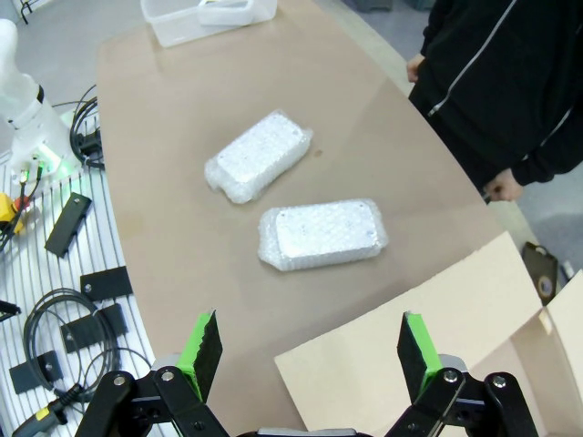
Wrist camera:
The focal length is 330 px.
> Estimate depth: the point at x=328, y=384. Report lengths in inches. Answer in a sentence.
The point at x=328, y=384 lies at roughly 12.0 in from the camera.
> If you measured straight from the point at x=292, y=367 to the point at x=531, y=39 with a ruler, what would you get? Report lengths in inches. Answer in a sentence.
The point at x=292, y=367 and the point at x=531, y=39 are 24.7 in apart.
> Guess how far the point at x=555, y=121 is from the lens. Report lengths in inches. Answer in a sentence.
The range from the camera to the point at x=555, y=121 is 18.2 in.
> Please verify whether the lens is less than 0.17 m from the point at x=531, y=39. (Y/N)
N
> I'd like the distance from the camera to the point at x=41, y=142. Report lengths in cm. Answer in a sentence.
The point at x=41, y=142 is at a depth of 60.0 cm.
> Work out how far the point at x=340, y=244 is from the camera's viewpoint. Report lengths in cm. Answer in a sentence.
The point at x=340, y=244 is at a depth of 43.2 cm.
